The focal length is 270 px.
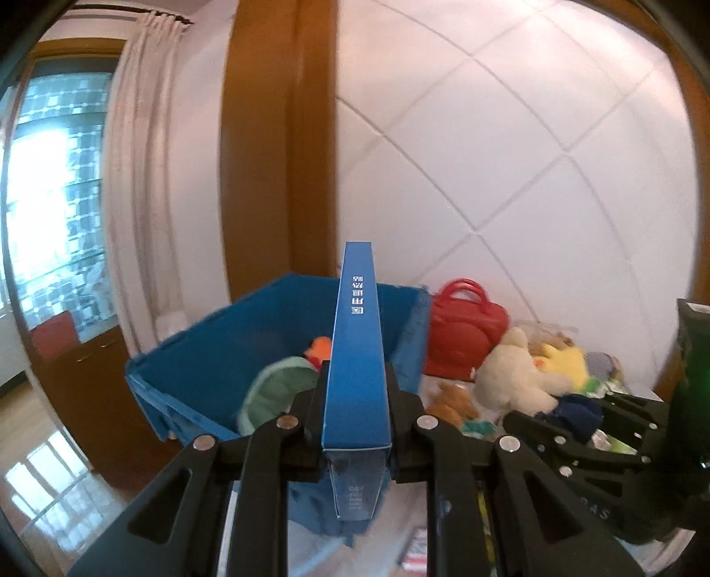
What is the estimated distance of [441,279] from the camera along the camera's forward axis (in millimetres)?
837

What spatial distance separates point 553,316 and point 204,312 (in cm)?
157.7

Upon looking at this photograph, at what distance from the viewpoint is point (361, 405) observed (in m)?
0.081

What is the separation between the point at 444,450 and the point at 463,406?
57.0 centimetres

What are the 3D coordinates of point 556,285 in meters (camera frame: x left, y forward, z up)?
(-0.645, 0.701, 0.046)

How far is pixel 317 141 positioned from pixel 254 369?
653 mm

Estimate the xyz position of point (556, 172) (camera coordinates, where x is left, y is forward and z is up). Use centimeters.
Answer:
(-60.7, 58.9, 38.2)

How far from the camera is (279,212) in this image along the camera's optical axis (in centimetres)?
77.5

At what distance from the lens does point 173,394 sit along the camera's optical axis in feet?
1.315

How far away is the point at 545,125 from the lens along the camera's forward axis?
54.7cm

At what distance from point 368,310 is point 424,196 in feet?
2.440

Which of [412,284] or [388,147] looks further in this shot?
[412,284]

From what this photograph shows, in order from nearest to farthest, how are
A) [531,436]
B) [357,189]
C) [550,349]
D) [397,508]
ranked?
[531,436], [397,508], [550,349], [357,189]

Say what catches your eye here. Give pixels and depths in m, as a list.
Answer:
- flat blue-and-white cardboard medicine box (357, 355): 0.100 m
- open blue plastic storage bin (213, 368): 0.502 m
- pale green soft toy (270, 391): 0.566 m
- red plastic toy handbag (466, 328): 0.703 m

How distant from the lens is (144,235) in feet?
3.309

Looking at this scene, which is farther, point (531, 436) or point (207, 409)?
point (207, 409)

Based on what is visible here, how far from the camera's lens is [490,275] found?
2.546ft

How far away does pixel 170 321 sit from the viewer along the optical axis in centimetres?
111.0
